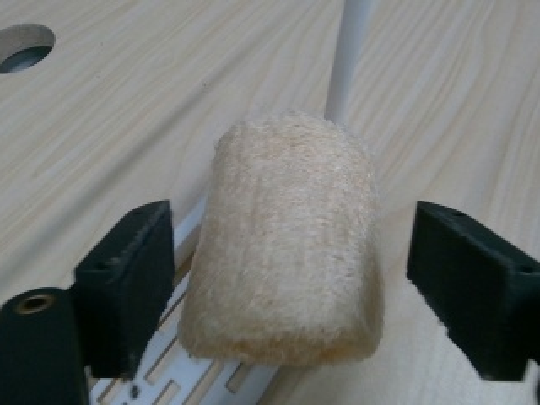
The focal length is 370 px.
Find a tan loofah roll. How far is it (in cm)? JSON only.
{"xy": [282, 307], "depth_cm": 10.3}
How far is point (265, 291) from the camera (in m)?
0.10
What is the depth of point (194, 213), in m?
0.18
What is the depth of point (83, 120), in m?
0.21
